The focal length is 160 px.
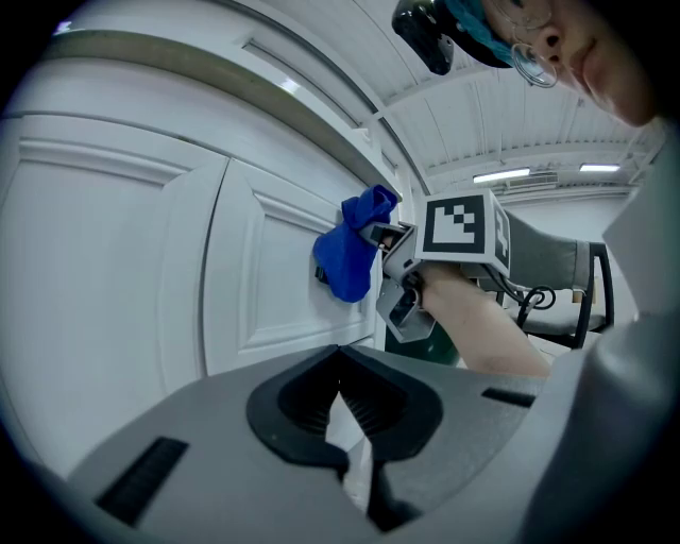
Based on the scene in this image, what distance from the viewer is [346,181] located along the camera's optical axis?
0.27 metres

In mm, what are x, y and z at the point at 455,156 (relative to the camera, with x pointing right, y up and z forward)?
(2100, 1993, 2117)

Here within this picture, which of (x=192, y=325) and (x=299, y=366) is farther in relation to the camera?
(x=192, y=325)

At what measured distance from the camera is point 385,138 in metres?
1.85

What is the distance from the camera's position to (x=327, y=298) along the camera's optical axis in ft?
0.76

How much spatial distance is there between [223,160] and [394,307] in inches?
9.32

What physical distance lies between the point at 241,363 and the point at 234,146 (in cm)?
22.3

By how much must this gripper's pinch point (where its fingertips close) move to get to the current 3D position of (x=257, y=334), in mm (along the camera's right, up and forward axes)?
(-88, -13, 37)

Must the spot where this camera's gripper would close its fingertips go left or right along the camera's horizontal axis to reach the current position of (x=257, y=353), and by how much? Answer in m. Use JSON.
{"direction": "left", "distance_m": 0.088}

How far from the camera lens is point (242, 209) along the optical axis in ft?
0.45

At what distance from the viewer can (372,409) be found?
0.228 feet

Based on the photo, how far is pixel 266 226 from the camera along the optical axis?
0.16 meters

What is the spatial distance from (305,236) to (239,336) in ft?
0.45

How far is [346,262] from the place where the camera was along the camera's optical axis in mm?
221

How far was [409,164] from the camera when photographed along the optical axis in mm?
2379

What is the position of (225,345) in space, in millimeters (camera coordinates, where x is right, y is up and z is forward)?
(-101, -70, 121)

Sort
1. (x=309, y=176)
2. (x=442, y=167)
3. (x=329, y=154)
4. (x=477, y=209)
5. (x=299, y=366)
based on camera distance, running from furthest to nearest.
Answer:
(x=442, y=167) > (x=329, y=154) > (x=309, y=176) > (x=477, y=209) > (x=299, y=366)

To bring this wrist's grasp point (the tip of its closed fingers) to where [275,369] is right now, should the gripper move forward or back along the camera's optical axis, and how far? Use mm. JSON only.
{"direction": "back", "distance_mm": 39}

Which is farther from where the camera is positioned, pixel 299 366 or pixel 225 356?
pixel 225 356

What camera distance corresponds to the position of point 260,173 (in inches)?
5.92

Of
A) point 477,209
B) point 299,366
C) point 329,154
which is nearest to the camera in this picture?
point 299,366

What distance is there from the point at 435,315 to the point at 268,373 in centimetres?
15.7

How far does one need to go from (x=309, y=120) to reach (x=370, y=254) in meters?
0.21

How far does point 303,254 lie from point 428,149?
10.368ft

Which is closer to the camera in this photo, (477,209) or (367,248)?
(477,209)

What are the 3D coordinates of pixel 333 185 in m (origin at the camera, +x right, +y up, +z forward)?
(-0.006, 0.133, 0.239)

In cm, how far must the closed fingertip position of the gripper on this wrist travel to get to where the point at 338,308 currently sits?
13.5
